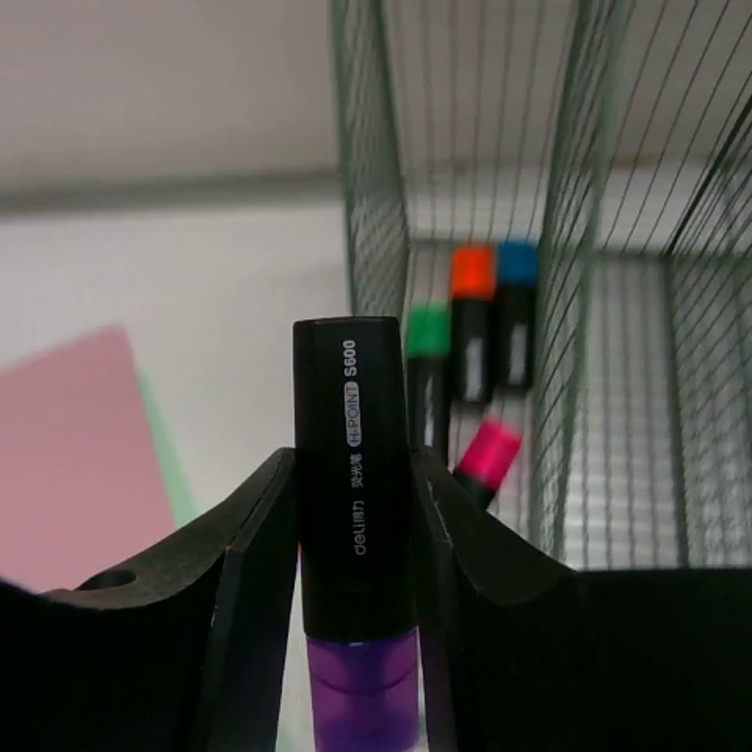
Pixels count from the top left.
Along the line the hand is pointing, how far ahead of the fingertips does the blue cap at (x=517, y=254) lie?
23.8 cm
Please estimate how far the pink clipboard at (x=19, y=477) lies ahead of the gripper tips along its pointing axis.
12.9 cm
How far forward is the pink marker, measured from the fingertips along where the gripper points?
10.8 cm
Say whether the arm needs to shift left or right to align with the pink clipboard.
left
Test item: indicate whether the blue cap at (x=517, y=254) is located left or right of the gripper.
right
